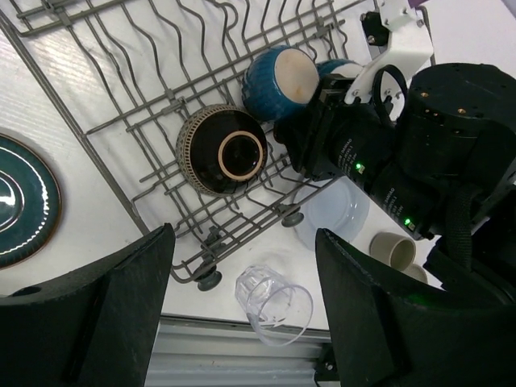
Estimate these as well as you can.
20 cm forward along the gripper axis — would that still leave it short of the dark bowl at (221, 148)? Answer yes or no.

no

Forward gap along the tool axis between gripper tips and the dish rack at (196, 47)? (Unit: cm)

Looks like 28.5 cm.

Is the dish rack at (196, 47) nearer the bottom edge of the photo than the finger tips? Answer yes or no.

No.

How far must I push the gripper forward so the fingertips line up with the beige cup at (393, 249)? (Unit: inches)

About 7.2 in.

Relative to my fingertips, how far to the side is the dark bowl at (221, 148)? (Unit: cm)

Probably 3.4 cm to the left.

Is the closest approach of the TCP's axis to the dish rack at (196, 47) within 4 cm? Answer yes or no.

no

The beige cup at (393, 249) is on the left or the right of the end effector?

Hmm, right.

